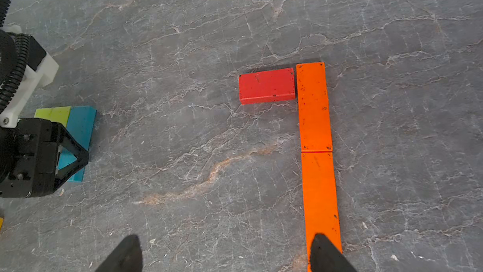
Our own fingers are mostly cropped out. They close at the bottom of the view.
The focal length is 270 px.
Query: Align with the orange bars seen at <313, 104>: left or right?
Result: right
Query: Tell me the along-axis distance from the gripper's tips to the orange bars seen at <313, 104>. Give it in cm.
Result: 18.0 centimeters
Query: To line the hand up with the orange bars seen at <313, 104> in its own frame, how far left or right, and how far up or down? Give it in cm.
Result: right: 8.6 centimeters, then down: 3.2 centimeters
